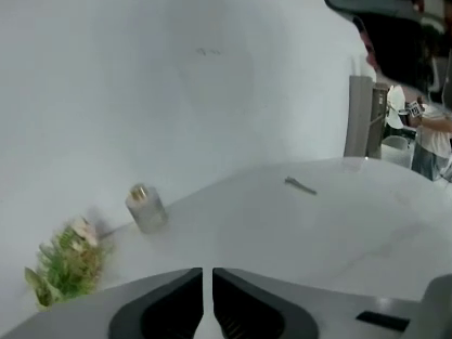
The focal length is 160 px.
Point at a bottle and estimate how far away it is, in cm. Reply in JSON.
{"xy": [145, 206], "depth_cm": 29.3}
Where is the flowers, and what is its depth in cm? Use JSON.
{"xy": [66, 262], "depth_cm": 19.4}
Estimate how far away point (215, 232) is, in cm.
29.4
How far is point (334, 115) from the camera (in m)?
0.660
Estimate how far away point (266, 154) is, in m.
0.495
